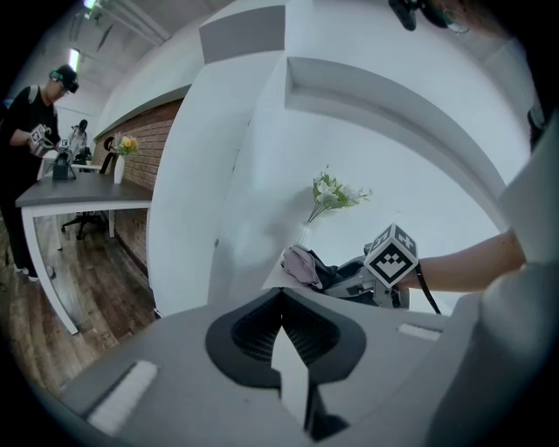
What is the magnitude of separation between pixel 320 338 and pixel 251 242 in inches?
19.98

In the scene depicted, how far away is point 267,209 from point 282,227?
9.4cm

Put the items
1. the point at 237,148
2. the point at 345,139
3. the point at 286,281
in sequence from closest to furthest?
the point at 286,281
the point at 237,148
the point at 345,139

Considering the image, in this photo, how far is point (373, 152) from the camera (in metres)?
0.411

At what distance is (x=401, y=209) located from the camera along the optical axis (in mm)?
410

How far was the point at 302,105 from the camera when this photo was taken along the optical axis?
1.456 feet

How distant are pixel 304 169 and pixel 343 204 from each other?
21.7 cm

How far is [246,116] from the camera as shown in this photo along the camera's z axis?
302 millimetres

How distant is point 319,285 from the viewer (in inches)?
10.07

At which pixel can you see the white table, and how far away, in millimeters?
(271, 281), 275 millimeters

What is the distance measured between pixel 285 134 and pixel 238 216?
1.230 ft

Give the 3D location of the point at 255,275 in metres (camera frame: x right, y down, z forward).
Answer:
(-0.104, 0.238, 0.563)

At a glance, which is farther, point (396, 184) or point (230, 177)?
point (396, 184)

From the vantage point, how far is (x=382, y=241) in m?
0.189

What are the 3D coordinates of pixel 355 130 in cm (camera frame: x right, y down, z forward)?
(30.0, -36.4, 41.5)

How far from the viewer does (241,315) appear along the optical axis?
0.064 metres

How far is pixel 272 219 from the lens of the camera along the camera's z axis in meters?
0.521

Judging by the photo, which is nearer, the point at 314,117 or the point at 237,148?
the point at 237,148
